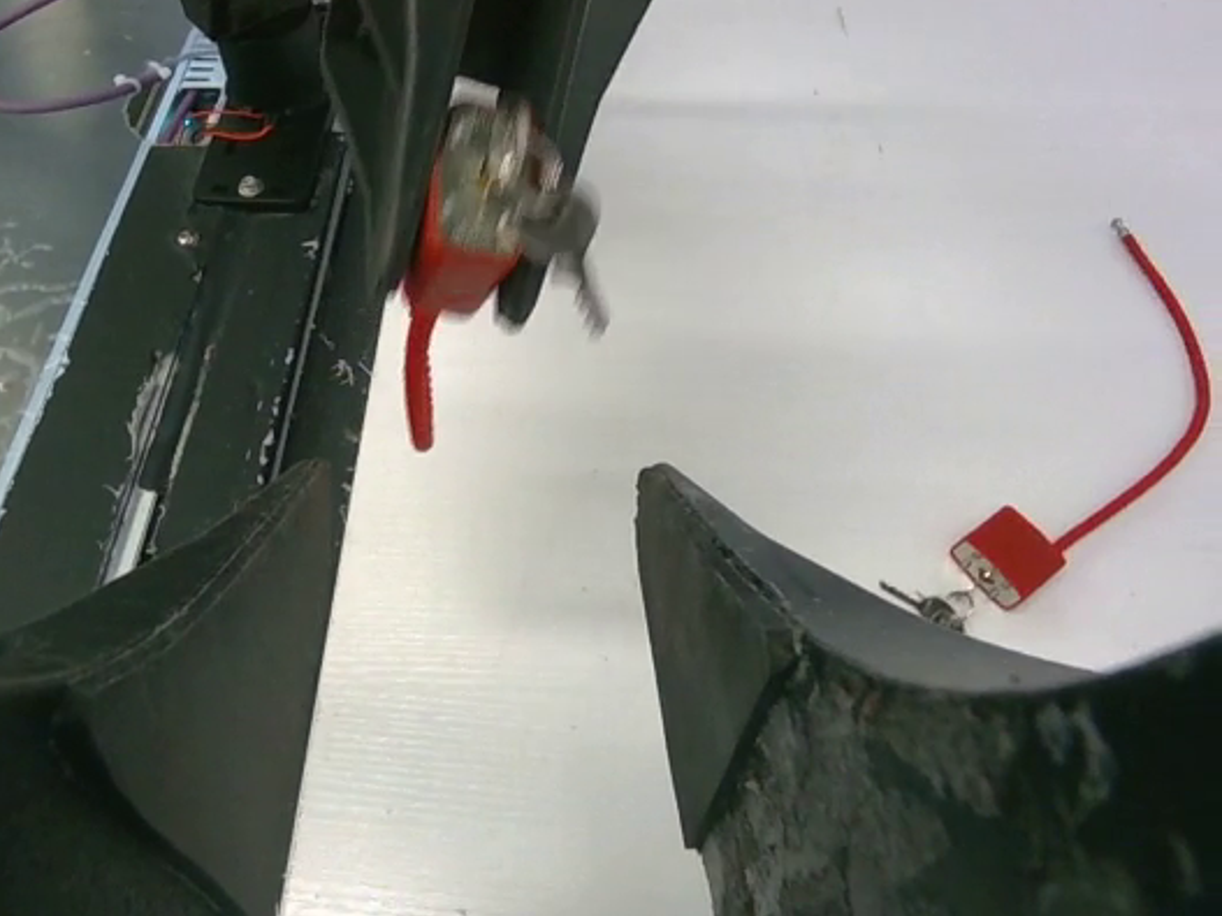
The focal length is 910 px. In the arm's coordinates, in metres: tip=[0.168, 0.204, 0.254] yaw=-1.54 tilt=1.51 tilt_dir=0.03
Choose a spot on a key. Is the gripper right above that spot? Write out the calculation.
Key: at (559, 237)
Spot straight below the gripper: (502, 803)
Offset right in the picture ≈ 0.014 m
Offset up in the picture ≈ 0.046 m
Picture right, in the arm's axes = (cos(yaw), sin(yaw)) = (cos(-1.54), sin(-1.54)) = (0.031, -1.000)
Picture up, in the arm's axes = (-sin(yaw), cos(yaw)) = (1.000, 0.031)
Move = offset right * picture right + offset up * picture up = 0.014 * (0.031, -1.000) + 0.046 * (1.000, 0.031) = (0.046, -0.013) m
Goal = tip + move = (0.168, 0.204) + (0.046, -0.013) = (0.214, 0.191) m
Distance to move = sqrt(0.046^2 + (-0.013)^2) = 0.048 m
Lined up (within 0.02 m)? 0.048 >= 0.02, so no
